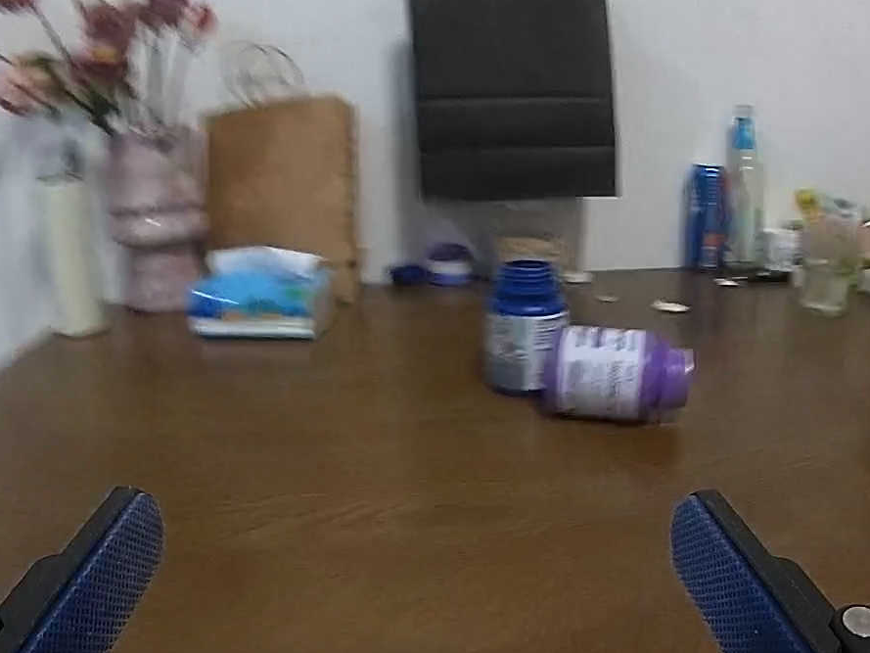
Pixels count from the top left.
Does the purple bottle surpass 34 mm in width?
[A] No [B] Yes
[B]

